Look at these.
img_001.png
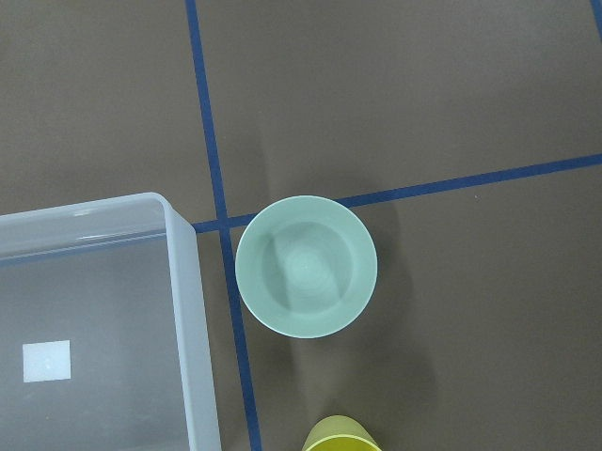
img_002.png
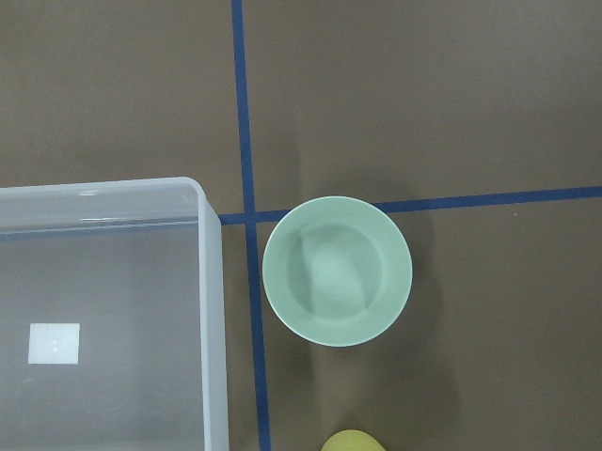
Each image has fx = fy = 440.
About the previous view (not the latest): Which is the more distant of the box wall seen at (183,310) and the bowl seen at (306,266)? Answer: the bowl
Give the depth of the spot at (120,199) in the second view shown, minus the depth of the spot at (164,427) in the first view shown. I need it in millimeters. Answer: -64 millimeters
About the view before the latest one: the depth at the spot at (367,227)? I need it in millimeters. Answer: around 415 millimeters
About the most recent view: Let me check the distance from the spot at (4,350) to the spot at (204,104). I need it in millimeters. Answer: around 286 millimeters
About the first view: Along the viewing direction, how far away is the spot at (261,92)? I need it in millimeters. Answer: around 432 millimeters
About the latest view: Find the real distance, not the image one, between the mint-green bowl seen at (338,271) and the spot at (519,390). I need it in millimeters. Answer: around 187 millimeters
